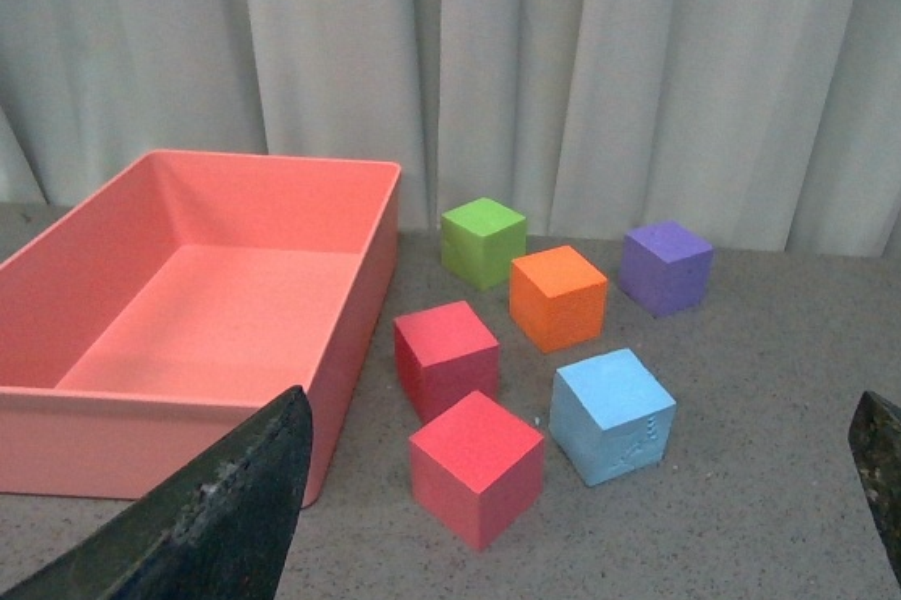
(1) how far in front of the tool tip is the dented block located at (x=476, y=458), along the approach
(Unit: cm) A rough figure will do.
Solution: That'd be 20 centimeters.
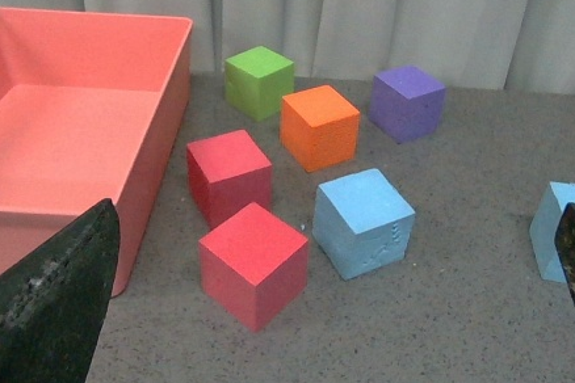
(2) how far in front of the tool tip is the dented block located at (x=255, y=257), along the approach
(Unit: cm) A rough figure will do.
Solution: That'd be 20 centimeters.
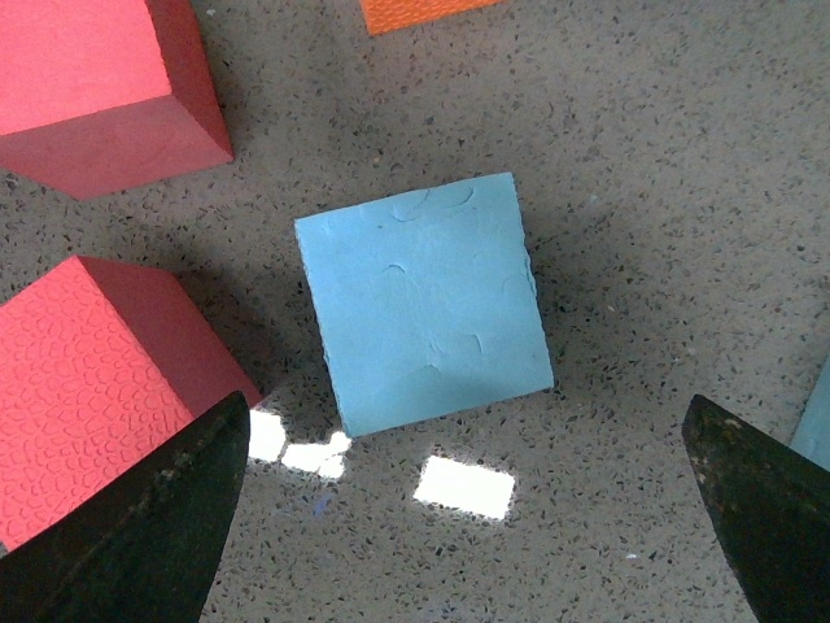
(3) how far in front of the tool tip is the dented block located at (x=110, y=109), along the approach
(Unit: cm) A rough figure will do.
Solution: That'd be 6 centimeters.
